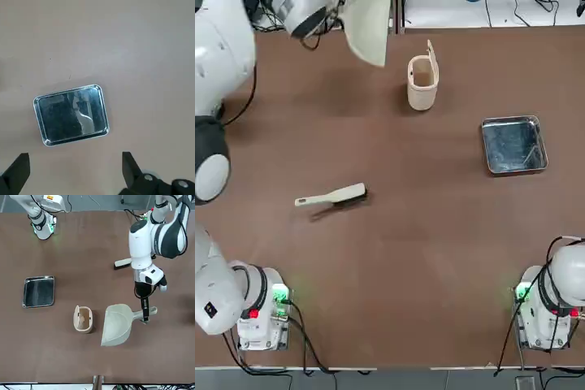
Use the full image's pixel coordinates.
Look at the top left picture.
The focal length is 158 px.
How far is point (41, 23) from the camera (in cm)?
58.0
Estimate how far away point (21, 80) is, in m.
0.606
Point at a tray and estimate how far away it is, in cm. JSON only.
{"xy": [71, 114], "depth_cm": 61.1}
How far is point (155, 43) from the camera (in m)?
0.587
